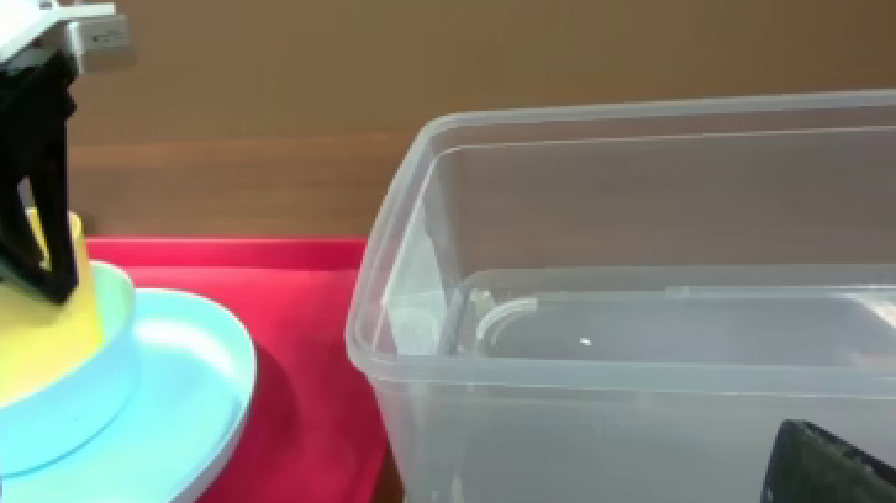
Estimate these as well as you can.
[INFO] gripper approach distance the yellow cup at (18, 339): 0.21 metres
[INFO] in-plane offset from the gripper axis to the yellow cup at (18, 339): left: 0.16 metres; down: 0.14 metres
